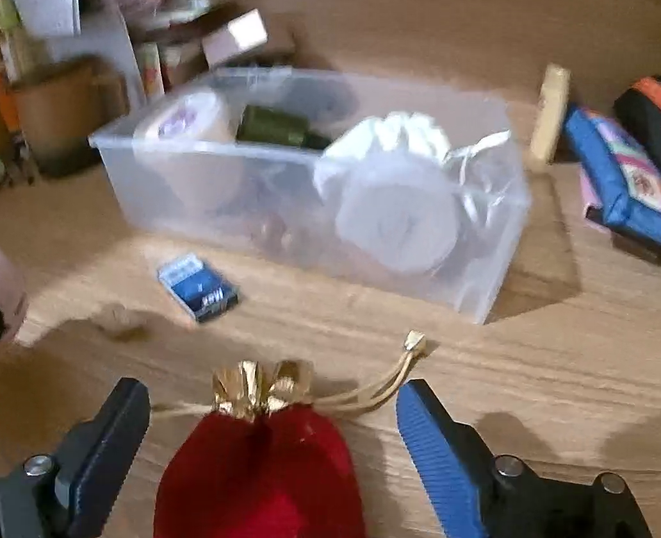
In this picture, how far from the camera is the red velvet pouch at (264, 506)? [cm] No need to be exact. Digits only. 12
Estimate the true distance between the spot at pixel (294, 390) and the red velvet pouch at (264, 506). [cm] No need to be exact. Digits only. 5
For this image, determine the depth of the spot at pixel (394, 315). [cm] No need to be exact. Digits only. 21
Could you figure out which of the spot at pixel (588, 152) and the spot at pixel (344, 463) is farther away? spot at pixel (588, 152)
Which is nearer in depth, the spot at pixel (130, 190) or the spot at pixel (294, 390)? spot at pixel (294, 390)
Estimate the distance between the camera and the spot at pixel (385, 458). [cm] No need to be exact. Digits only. 15
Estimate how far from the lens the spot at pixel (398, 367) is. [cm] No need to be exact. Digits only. 18
